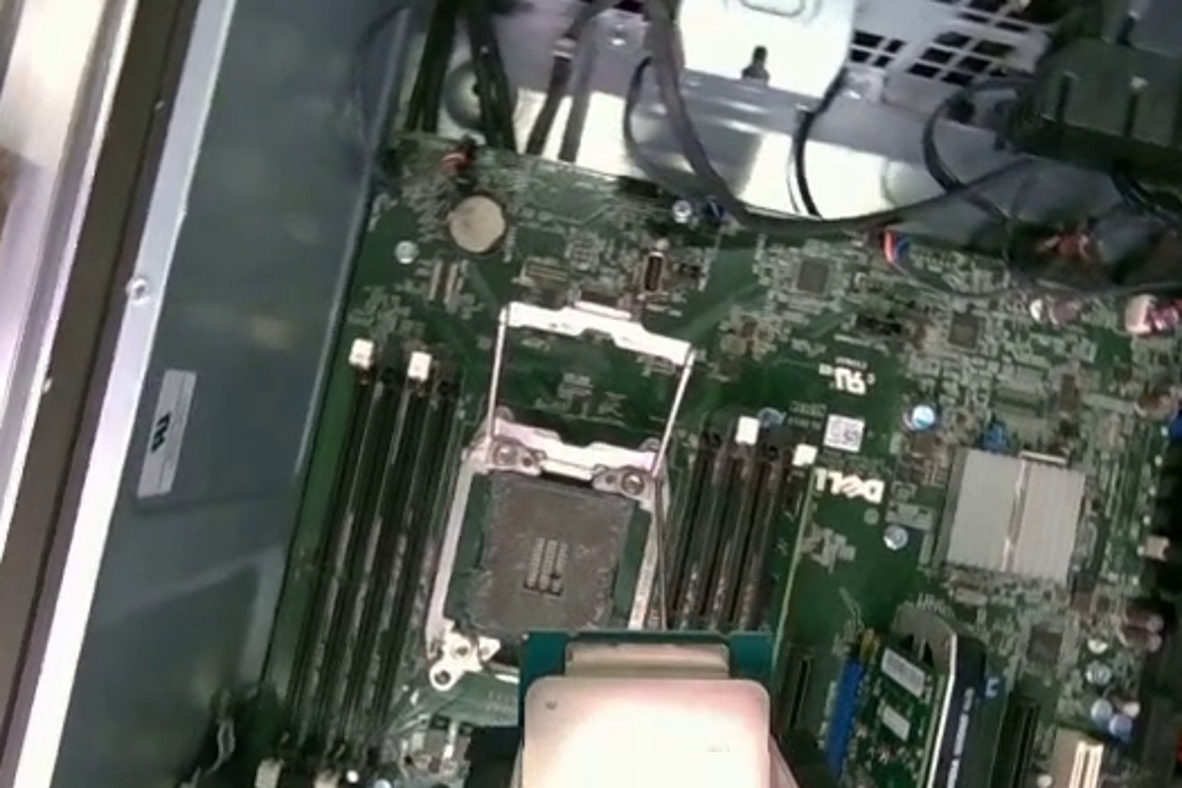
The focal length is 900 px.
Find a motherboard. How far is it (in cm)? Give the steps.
Pixel: (611, 408)
Edge pixels: (310, 467), (1154, 632)
Span in the image = √((1154 - 310)² + (632 - 467)²) = 860 px
Actual span ≈ 30.7 cm
Depth = focal length × actual span / span in the image = 900 × 30.7 / 860 = 32.1 cm
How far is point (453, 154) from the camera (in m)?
0.309
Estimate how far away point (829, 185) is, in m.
0.339
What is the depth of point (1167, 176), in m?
0.271
